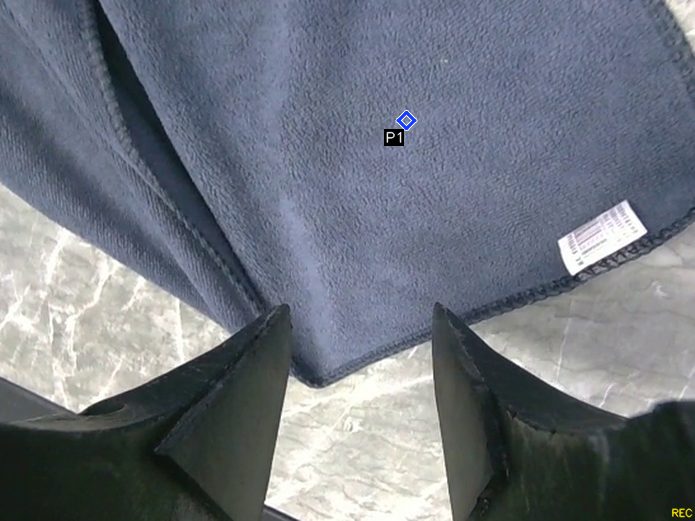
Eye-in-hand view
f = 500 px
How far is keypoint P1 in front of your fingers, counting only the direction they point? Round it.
6 cm

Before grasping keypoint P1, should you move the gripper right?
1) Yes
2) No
1)

